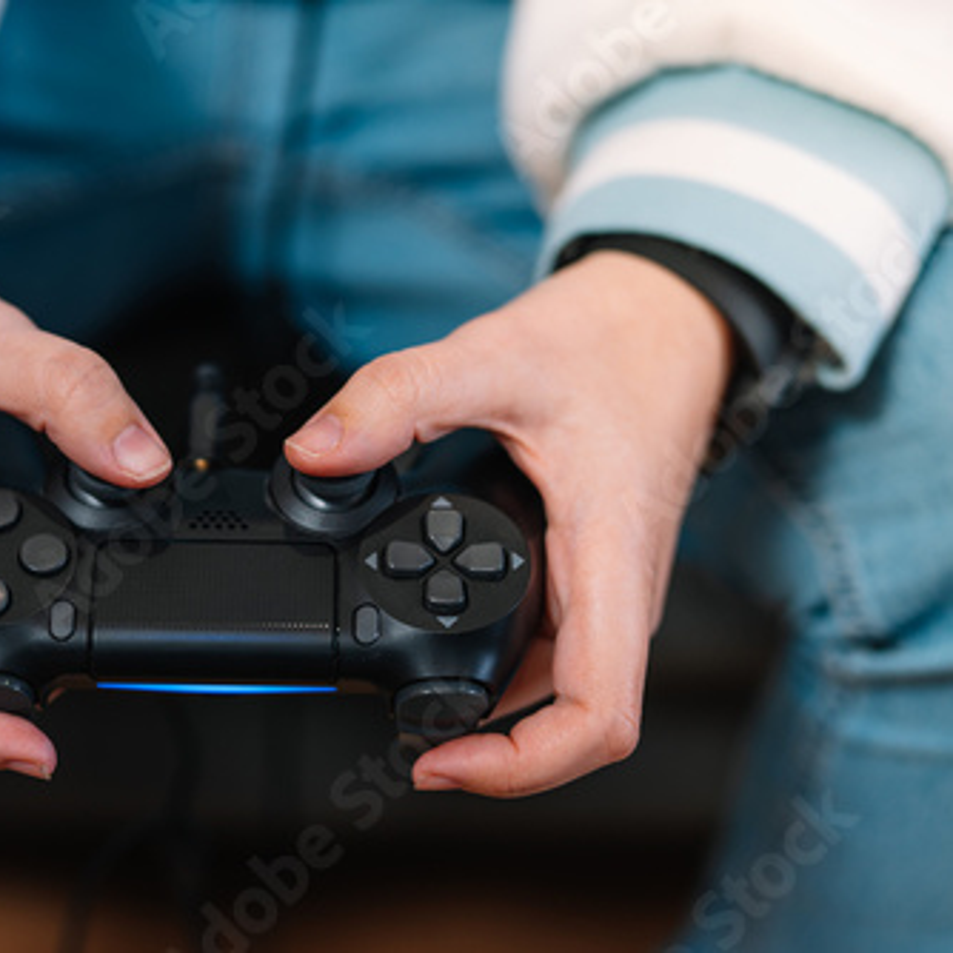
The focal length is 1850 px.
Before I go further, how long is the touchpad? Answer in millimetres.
59 millimeters
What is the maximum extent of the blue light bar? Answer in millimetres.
61 millimeters
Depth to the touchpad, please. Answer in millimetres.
455 millimeters
